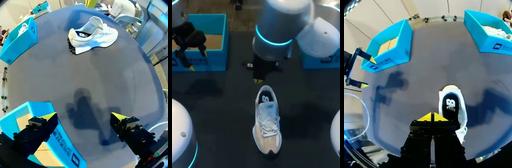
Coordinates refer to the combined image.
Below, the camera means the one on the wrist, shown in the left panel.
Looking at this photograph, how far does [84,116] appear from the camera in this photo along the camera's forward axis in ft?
0.900

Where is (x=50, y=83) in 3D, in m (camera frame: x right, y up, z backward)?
(-0.149, 0.001, -0.307)

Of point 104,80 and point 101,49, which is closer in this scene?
point 104,80

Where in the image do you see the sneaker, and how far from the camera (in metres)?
(93, 34), 0.252 metres

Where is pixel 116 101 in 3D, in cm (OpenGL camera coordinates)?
(13.8, -7.4, -28.5)

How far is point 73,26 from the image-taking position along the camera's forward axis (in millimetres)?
399

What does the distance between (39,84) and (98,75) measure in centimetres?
27.7

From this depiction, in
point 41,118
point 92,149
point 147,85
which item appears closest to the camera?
point 41,118

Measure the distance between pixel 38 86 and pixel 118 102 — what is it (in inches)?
14.51

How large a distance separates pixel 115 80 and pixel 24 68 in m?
0.504

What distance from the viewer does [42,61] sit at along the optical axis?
13.22 inches

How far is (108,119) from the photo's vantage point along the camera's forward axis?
0.269 meters

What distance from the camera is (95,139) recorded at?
249 mm

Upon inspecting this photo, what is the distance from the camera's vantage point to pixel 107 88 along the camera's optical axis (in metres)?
0.299

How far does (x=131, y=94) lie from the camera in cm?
29.0

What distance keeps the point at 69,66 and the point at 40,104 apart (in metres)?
0.203

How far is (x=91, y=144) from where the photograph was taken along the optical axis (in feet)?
0.795

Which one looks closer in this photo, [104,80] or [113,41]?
[104,80]
